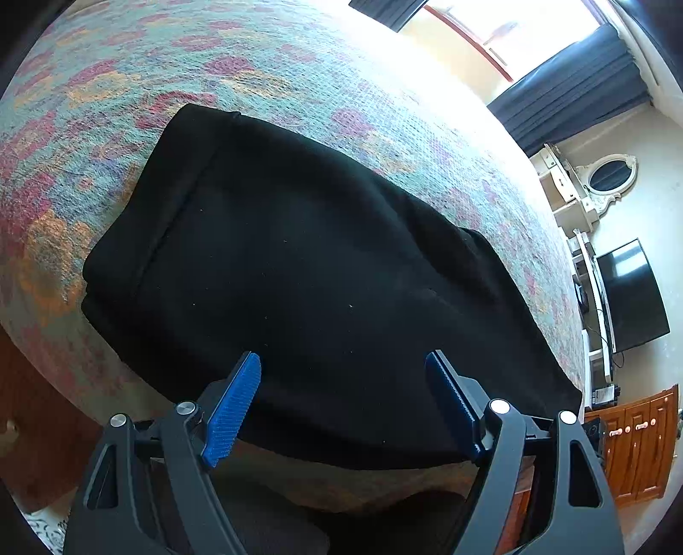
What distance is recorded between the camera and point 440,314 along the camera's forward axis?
212mm

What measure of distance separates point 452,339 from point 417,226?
0.105 metres

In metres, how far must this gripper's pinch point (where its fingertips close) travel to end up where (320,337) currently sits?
0.026

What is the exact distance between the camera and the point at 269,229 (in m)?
0.157

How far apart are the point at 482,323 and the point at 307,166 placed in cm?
22.4

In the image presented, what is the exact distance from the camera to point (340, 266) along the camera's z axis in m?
0.173

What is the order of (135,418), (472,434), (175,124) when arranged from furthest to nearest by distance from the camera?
1. (175,124)
2. (135,418)
3. (472,434)

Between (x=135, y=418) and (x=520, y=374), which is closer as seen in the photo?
(x=135, y=418)

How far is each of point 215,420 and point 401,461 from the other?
0.147 meters

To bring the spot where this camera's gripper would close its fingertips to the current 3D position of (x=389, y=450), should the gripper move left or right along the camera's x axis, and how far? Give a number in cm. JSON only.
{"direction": "right", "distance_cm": 3.2}

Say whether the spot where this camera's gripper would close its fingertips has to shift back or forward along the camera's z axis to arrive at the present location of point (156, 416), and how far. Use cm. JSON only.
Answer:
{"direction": "back", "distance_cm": 2.6}

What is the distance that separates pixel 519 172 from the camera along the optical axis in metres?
0.764

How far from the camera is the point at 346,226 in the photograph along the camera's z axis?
0.610 feet

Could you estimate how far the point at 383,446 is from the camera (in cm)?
14.7

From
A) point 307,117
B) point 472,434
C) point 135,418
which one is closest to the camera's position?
point 472,434

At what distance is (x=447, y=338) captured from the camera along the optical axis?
20.8 cm

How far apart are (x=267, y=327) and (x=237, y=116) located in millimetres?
158

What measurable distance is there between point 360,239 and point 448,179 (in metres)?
0.247

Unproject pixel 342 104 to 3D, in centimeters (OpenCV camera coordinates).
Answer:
(0.1, -23.7, 28.5)

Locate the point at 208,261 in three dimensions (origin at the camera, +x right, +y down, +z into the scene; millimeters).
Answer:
(-76, -14, 136)

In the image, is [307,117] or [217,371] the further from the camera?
[307,117]

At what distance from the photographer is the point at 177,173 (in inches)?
5.35

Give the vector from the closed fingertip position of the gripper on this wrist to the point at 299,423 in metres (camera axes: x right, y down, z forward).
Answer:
(-0.023, 0.042, 0.001)

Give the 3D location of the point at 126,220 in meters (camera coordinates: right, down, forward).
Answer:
(-0.133, -0.040, 0.118)

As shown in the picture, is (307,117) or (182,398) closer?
(182,398)

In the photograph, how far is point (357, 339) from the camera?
16.5 cm

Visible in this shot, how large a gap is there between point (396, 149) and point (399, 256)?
18.3cm
